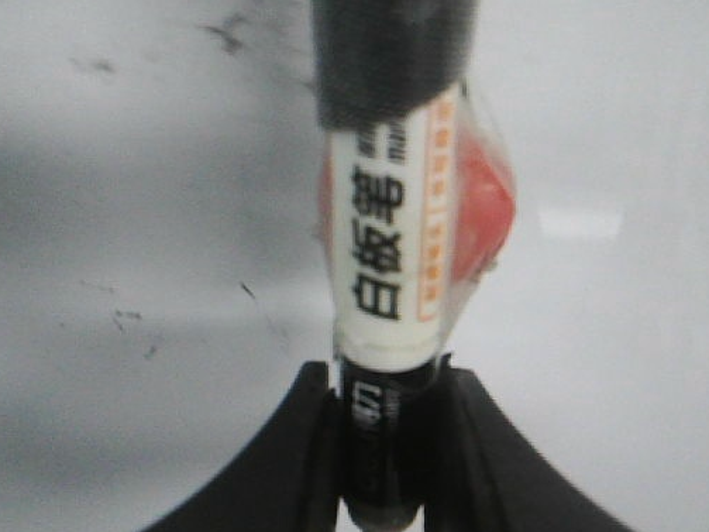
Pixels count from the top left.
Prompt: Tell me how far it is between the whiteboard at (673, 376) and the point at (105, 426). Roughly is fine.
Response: 17 centimetres

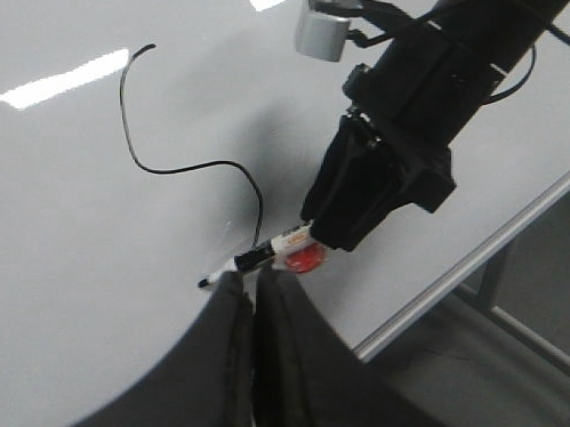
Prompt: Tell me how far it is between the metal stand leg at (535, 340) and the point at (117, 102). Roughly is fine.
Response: 123 centimetres

